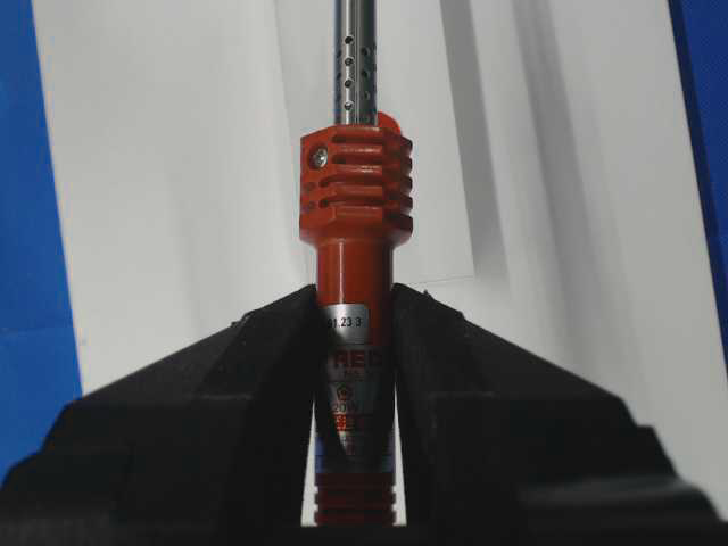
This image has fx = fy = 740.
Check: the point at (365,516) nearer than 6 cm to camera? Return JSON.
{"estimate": false}
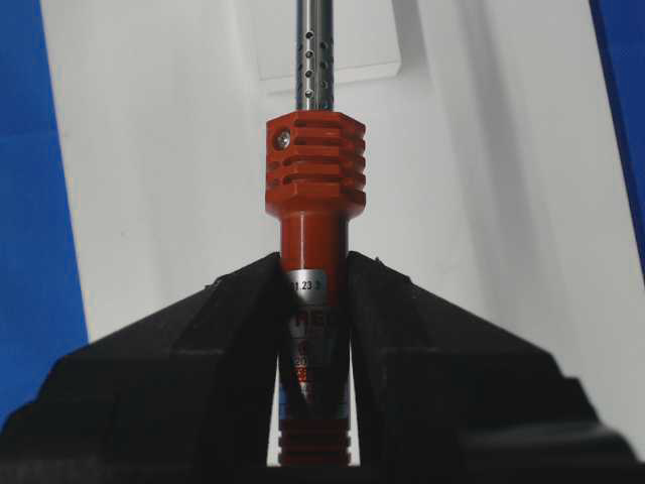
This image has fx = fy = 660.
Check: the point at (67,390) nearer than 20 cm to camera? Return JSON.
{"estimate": true}
